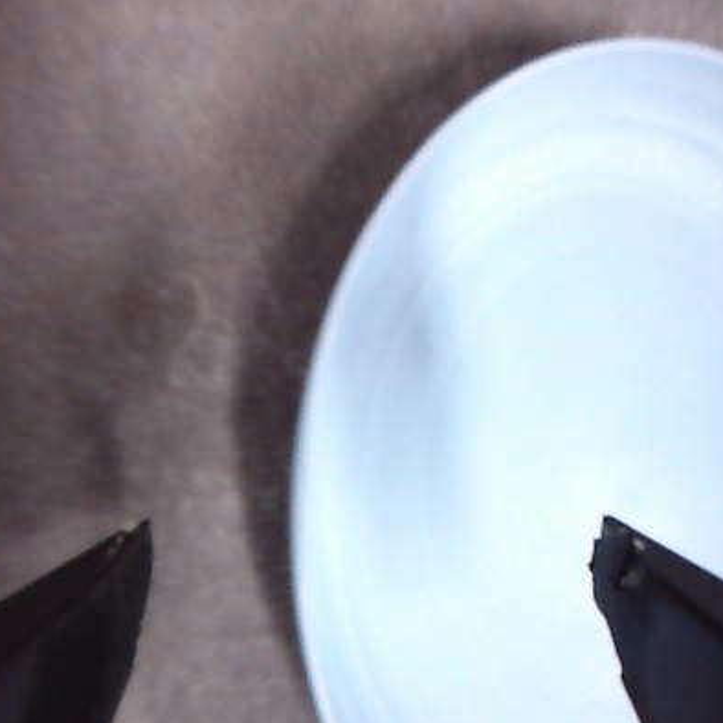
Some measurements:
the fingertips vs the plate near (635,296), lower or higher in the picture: Lower
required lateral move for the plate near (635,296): Right
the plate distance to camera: 8.3 inches
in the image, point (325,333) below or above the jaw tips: Above
